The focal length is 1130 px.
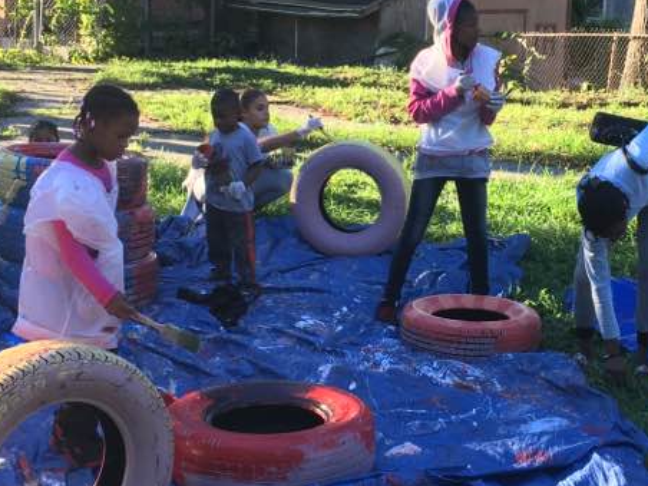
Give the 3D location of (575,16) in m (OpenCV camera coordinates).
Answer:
(6.26, -5.64, 27.50)

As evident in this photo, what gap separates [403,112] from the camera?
14200 mm

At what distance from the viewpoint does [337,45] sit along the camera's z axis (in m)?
23.9

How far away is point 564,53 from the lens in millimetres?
20253

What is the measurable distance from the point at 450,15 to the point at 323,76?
1316 centimetres

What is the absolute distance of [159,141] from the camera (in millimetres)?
12258

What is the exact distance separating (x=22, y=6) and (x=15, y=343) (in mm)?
18089

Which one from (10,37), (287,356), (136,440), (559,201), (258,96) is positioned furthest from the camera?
(10,37)

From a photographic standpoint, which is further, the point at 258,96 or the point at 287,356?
the point at 258,96

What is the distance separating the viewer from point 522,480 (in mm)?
4345

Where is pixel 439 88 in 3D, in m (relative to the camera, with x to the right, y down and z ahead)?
(0.61, -0.82, 5.95)

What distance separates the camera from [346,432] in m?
4.31

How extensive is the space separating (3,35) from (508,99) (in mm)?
12151

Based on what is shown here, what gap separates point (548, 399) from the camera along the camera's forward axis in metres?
5.21

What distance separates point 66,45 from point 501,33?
29.6ft

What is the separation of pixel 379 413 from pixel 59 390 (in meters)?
1.86

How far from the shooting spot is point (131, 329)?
5994 millimetres

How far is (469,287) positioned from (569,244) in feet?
4.29

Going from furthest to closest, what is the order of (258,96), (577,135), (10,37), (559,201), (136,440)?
(10,37), (577,135), (559,201), (258,96), (136,440)

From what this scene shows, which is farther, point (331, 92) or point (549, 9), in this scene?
point (549, 9)

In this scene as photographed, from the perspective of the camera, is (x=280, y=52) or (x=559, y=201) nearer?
(x=559, y=201)

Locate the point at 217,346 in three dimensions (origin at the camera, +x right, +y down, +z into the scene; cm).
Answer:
(-55, 54, 601)

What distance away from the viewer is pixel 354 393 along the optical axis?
541 cm
